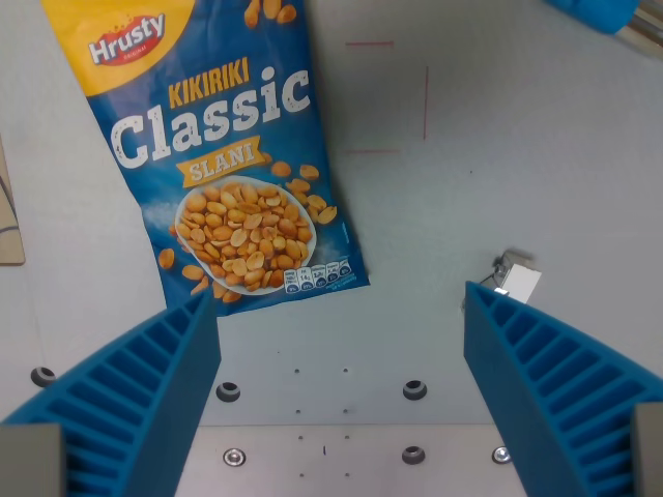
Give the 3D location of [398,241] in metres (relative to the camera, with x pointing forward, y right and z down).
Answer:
(0.336, 0.034, -0.007)

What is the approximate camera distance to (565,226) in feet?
1.092

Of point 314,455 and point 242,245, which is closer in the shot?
point 242,245

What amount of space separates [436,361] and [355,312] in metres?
0.059

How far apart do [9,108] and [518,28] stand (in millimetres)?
243

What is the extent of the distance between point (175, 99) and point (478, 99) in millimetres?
144

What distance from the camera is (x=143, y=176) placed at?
30.9 centimetres

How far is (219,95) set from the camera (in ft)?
0.958

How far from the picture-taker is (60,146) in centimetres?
31.1

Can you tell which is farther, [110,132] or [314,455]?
[314,455]

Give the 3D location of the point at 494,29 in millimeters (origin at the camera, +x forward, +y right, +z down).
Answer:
(291, 74, -104)

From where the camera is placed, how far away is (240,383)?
373 millimetres

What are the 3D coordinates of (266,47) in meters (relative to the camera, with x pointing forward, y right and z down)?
(0.283, -0.031, -0.094)

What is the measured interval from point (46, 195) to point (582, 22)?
0.897 feet

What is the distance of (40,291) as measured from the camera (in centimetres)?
34.5

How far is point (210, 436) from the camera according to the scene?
1.275 feet

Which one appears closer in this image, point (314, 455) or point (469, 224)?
point (469, 224)

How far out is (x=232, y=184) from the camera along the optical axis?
0.306 metres

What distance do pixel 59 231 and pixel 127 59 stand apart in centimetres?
10.2

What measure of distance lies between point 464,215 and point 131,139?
0.563ft

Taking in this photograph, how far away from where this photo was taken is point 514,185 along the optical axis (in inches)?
12.73
